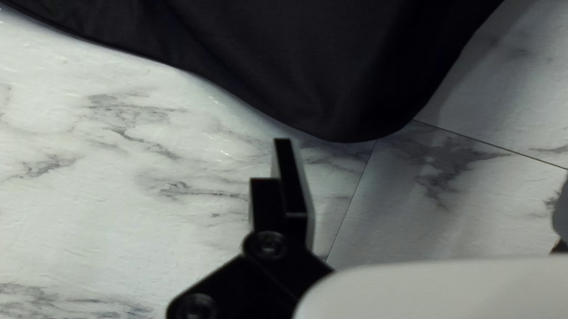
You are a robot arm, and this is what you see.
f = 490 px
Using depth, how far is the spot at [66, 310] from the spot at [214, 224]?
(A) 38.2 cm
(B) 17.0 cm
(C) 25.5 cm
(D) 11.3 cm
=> D
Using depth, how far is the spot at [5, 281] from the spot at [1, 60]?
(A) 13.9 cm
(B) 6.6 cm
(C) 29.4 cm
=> A
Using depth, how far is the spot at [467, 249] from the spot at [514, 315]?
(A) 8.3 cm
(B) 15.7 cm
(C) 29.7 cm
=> C
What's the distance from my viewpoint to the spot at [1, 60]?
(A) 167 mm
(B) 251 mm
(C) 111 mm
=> B
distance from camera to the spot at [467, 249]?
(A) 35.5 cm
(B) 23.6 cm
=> A
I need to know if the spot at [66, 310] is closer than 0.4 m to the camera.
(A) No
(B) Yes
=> B
